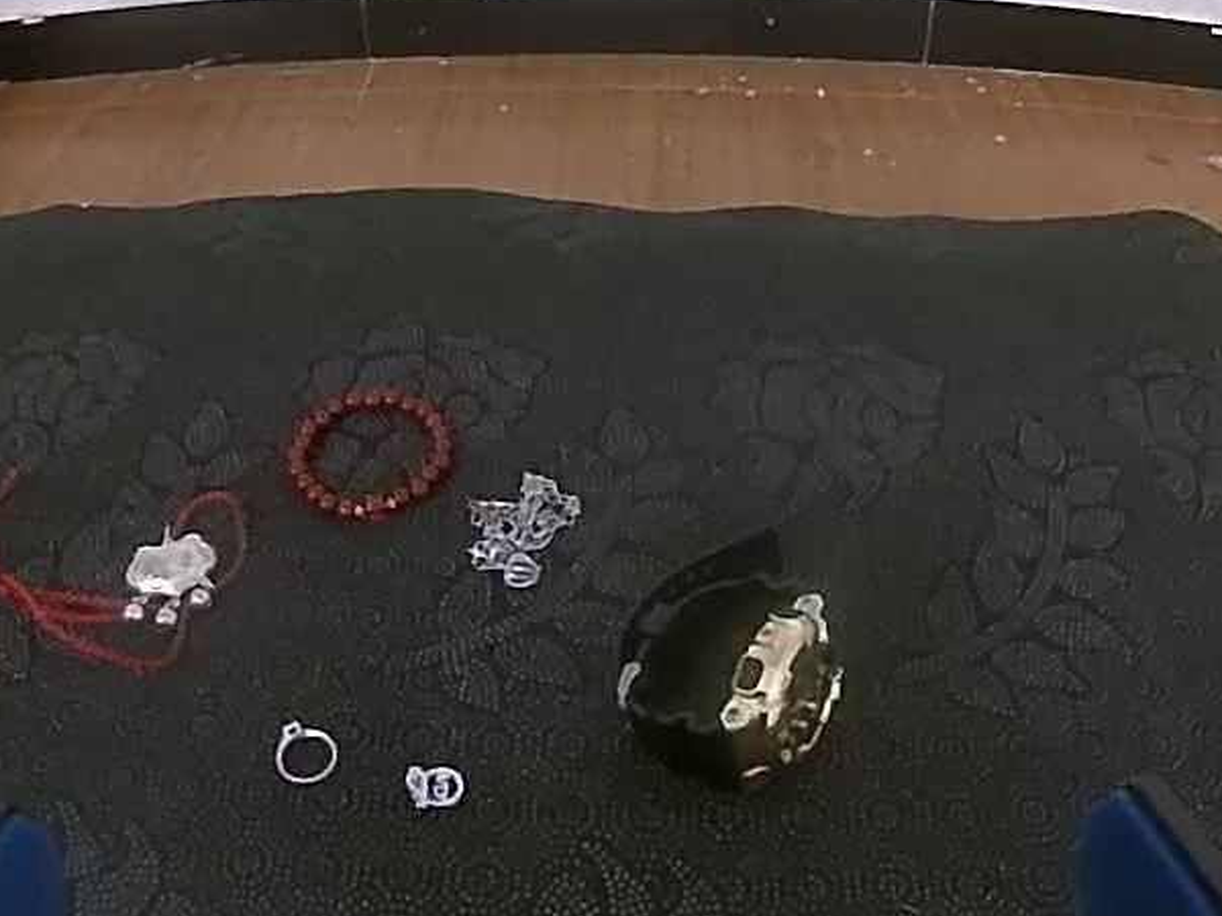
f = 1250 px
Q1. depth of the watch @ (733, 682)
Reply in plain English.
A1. The watch @ (733, 682) lies at roughly 34.0 centimeters from the camera.

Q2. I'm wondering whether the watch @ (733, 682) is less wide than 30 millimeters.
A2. no

